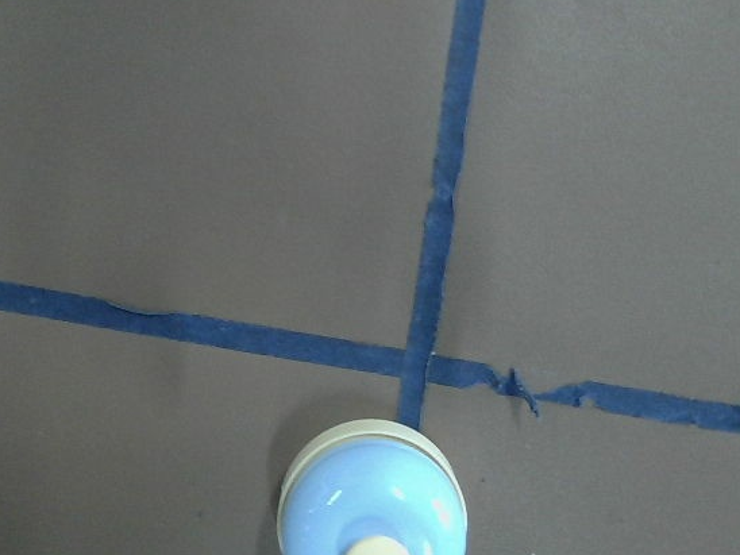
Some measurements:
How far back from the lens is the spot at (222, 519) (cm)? Approximately 22.3 cm.
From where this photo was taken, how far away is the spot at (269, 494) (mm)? Approximately 223 mm.
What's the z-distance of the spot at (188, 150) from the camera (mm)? Approximately 217 mm.
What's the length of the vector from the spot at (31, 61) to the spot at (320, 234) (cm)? Approximately 11.5 cm.
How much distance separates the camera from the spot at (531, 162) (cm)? Approximately 22.0 cm.
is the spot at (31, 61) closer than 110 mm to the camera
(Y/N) N.
